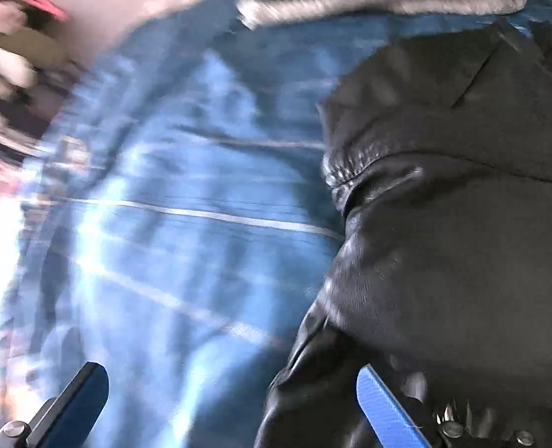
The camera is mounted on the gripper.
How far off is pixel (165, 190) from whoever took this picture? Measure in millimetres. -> 240 mm
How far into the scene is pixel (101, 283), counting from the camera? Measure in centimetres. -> 23.4 cm
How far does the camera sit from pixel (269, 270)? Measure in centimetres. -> 17.0 cm
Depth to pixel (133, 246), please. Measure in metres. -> 0.232 m
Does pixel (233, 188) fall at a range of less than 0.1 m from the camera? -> no
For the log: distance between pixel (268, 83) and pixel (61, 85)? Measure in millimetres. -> 1583 mm
